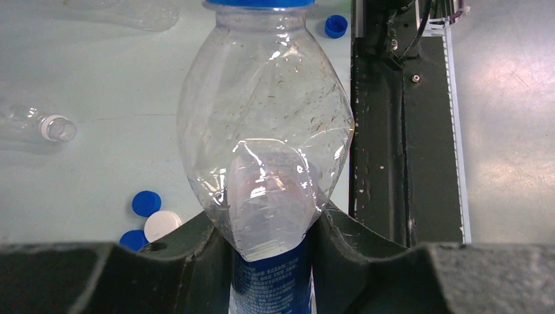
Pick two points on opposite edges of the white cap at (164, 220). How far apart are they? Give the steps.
Actual size ≈ 4.0 cm
Edges: (144, 232), (177, 214)
Size in the image = √((177 - 144)² + (232 - 214)²) = 38 px
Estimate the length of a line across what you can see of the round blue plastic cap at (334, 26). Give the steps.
Actual size ≈ 3.1 cm
Edges: (324, 26), (347, 26)
Size in the image = 347 - 324 = 23 px
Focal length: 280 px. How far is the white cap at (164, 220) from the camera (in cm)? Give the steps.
Depth = focal length · actual size / size in the image = 280 · 4.0 / 38 = 29.5 cm
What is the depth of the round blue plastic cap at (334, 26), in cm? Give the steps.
Depth = focal length · actual size / size in the image = 280 · 3.1 / 23 = 37.7 cm
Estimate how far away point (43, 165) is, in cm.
35.0
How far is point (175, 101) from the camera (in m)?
0.371
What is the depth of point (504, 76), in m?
0.365
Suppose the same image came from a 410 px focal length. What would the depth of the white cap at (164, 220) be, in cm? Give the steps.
Depth = focal length · actual size / size in the image = 410 · 4.0 / 38 = 43.2 cm
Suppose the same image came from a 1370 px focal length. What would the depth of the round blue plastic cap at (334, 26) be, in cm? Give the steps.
Depth = focal length · actual size / size in the image = 1370 · 3.1 / 23 = 184.7 cm
